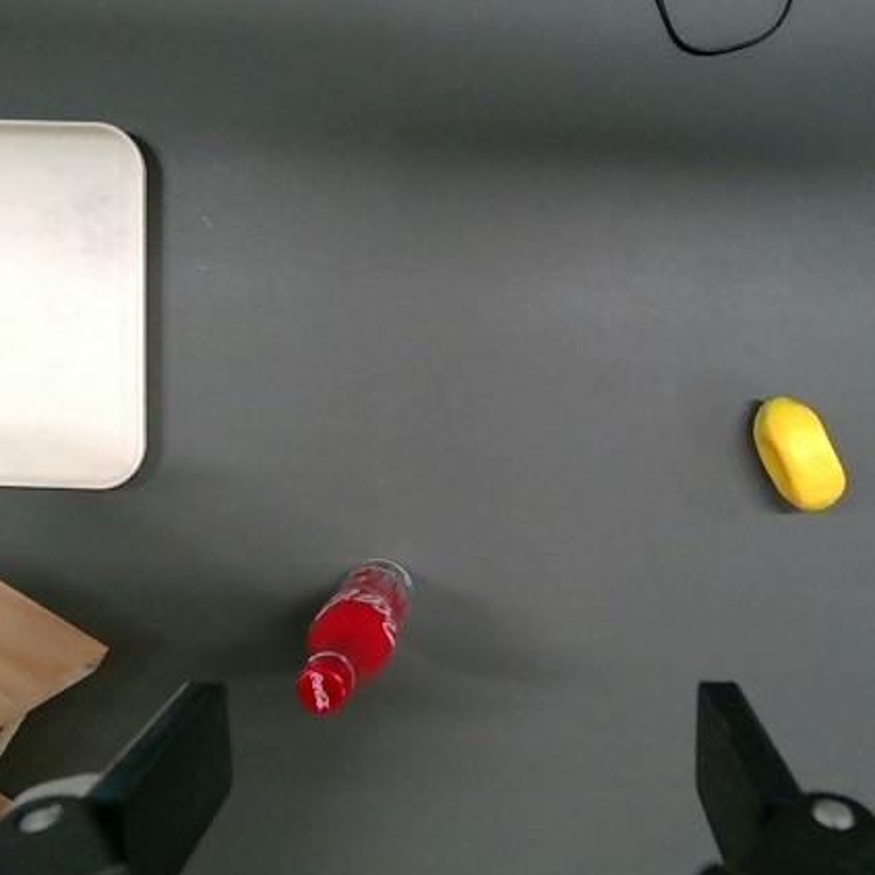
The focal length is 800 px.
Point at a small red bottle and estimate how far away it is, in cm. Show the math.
Pixel: (354, 631)
Opposite edges: (321, 612), (386, 663)
Span in pixels = sqrt((386 - 321)^2 + (663 - 612)^2) = 83 px
True span: about 5.1 cm
Depth = focal length * true span / span in pixels = 800 * 5.1 / 83 = 49.2 cm
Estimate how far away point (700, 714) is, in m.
0.138
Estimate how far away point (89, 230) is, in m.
0.592
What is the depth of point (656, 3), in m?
0.583
